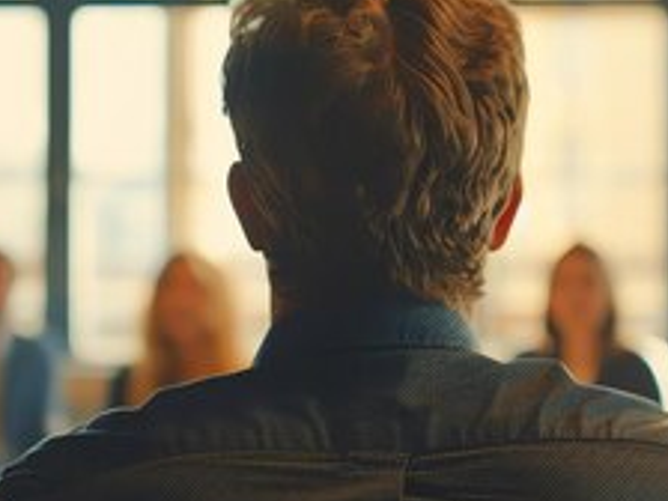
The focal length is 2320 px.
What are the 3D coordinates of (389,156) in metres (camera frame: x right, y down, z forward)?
(0.04, -0.06, 1.55)

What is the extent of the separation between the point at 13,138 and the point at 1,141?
0.05 m

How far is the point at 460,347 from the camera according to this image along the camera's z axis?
1.59 metres

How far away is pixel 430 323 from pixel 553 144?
7600 millimetres

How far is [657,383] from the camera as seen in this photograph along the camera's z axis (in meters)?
2.47

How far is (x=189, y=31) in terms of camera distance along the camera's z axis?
9.01 metres

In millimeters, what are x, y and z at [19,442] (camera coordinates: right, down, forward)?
(-1070, 655, 7886)

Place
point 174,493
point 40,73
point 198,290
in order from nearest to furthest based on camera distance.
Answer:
point 174,493
point 198,290
point 40,73

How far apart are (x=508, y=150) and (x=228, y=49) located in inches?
8.1

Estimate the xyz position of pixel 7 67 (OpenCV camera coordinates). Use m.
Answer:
(-1.27, -0.71, 9.04)

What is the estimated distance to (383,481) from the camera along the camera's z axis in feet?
4.87

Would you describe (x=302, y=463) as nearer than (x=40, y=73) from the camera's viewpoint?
Yes

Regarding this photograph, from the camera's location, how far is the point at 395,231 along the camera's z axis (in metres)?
1.59

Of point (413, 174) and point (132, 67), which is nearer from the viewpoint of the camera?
point (413, 174)

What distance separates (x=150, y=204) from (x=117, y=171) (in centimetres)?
18

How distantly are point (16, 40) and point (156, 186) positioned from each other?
30.7 inches

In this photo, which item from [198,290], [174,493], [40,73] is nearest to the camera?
[174,493]

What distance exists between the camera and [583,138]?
356 inches

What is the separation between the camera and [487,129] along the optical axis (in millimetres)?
1567

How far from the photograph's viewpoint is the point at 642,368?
2.56m

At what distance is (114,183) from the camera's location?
356 inches

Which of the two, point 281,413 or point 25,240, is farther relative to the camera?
point 25,240

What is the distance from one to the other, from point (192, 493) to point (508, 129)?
13.2 inches
